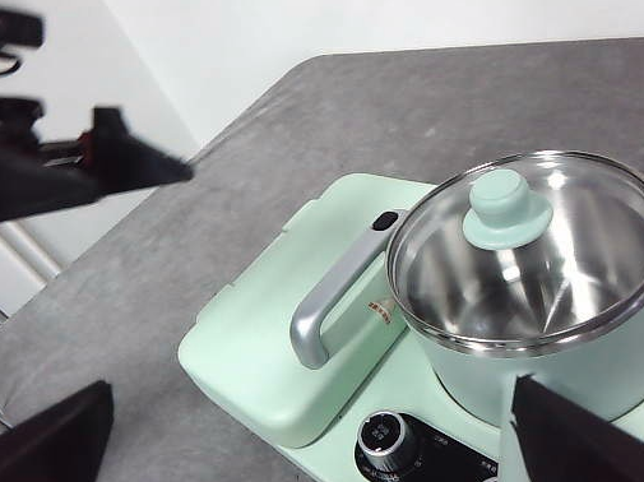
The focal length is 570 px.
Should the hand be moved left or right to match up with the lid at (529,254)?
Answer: Right
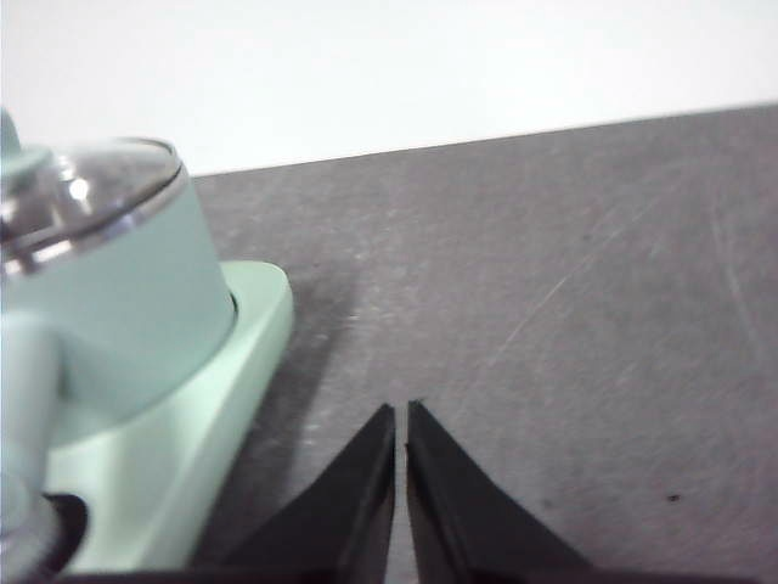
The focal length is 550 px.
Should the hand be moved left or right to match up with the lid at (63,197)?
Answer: Left
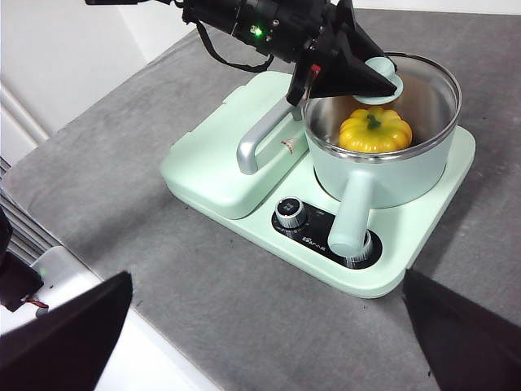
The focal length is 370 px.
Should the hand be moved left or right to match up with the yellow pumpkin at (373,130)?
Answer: Right
